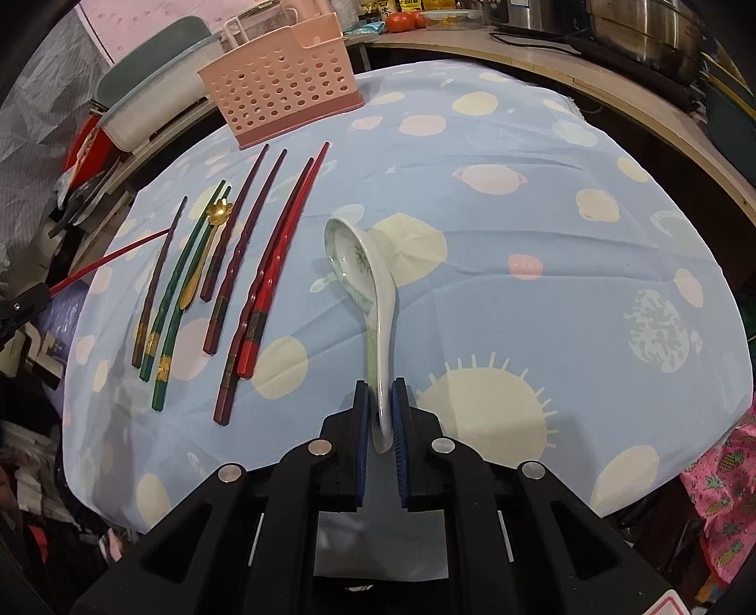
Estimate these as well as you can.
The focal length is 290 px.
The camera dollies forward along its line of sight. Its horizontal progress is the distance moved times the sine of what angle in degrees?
34°
